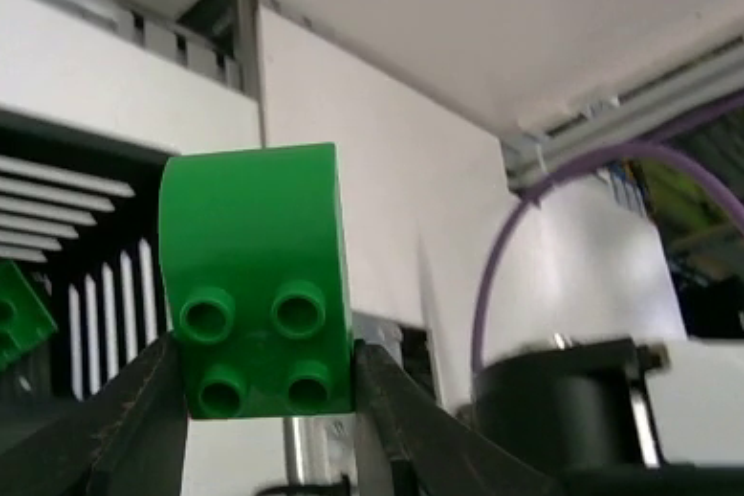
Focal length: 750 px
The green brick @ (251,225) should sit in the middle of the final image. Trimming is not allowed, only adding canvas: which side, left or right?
Left
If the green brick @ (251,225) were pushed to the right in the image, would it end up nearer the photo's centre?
Yes
